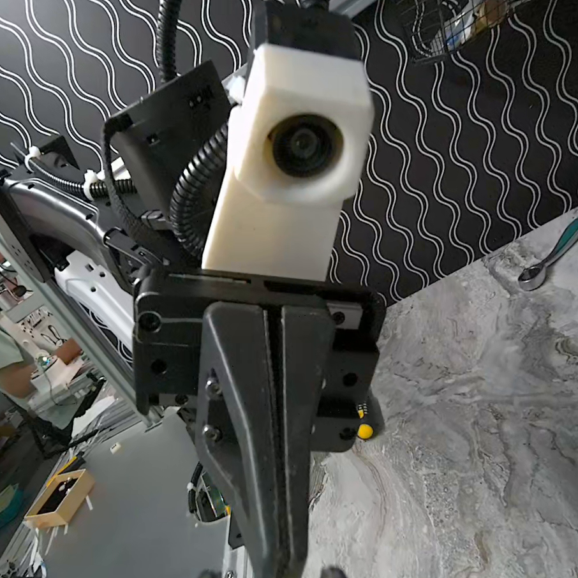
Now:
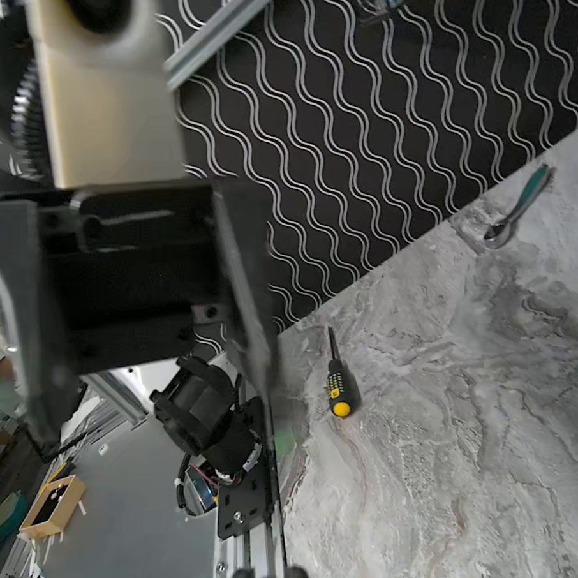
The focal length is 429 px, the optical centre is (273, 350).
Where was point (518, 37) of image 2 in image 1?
[565, 92]
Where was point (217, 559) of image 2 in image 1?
[226, 567]
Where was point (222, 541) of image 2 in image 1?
[232, 549]
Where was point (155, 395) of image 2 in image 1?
hidden
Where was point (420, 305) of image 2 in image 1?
[450, 339]
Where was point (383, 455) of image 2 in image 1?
[404, 481]
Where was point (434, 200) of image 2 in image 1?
[467, 238]
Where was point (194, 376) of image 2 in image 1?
hidden
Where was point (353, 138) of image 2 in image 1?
[395, 171]
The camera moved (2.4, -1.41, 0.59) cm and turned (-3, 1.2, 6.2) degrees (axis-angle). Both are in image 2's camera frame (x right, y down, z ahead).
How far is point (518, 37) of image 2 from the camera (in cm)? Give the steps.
In image 1: (565, 92)
Lens distortion: small, but non-square pixels can throw off triangulation
Depth ≈ 62.8 cm
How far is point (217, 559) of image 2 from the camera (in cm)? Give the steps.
In image 1: (226, 567)
Lens distortion: small, but non-square pixels can throw off triangulation
Depth ≈ 48.0 cm
